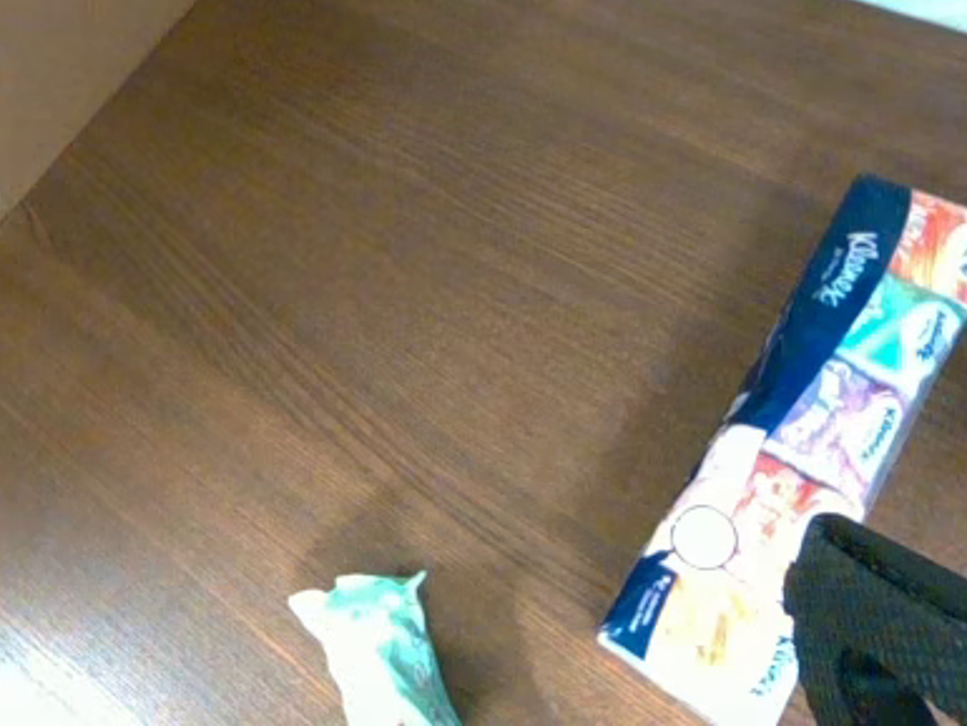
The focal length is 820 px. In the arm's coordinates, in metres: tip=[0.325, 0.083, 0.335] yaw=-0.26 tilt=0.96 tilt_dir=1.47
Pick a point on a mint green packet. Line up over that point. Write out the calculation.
Mint green packet: pixel (362, 616)
Spot straight below the gripper: (543, 670)
Offset right in the picture ≈ -0.079 m
Offset up in the picture ≈ 0.020 m
Picture right, in the arm's axes = (cos(yaw), sin(yaw)) = (cos(-0.26), sin(-0.26)) = (0.966, -0.257)
Picture up, in the arm's axes = (-sin(yaw), cos(yaw)) = (0.257, 0.966)
Move = offset right · picture right + offset up · picture up = -0.079 · (0.966, -0.257) + 0.020 · (0.257, 0.966) = (-0.071, 0.040) m
Goal = tip + move = (0.325, 0.083) + (-0.071, 0.040) = (0.254, 0.123) m
Distance to move = √((-0.071)² + 0.040²) = 0.081 m
Already lined up (within 0.02 m)? 0.081 ≥ 0.02, so no
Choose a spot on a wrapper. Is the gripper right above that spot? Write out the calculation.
Wrapper: pixel (804, 448)
Spot straight below the gripper: (543, 670)
Offset right in the picture ≈ 0.123 m
Offset up in the picture ≈ 0.086 m
Picture right, in the arm's axes = (cos(yaw), sin(yaw)) = (cos(-0.26), sin(-0.26)) = (0.966, -0.257)
Picture up, in the arm's axes = (-sin(yaw), cos(yaw)) = (0.257, 0.966)
Move = offset right · picture right + offset up · picture up = 0.123 · (0.966, -0.257) + 0.086 · (0.257, 0.966) = (0.141, 0.051) m
Goal = tip + move = (0.325, 0.083) + (0.141, 0.051) = (0.466, 0.134) m
Distance to move = √(0.141² + 0.051²) = 0.150 m
Lined up (within 0.02 m)? 0.150 ≥ 0.02, so no
